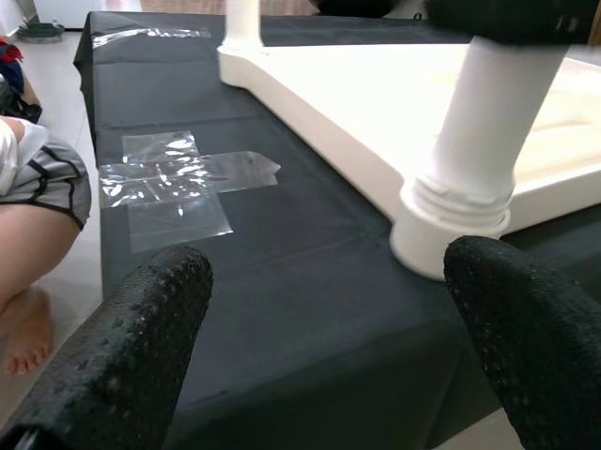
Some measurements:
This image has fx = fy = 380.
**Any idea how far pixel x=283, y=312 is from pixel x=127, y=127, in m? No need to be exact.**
I'd say 0.25m.

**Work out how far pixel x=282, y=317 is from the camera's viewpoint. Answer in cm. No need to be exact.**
18cm, roughly.

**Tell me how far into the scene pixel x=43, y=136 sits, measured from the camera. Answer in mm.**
Somewhere near 782mm.

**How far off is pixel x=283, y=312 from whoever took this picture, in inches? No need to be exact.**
7in from the camera.

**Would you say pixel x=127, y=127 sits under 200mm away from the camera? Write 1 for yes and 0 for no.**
0

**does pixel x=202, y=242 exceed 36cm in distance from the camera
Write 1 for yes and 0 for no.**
0

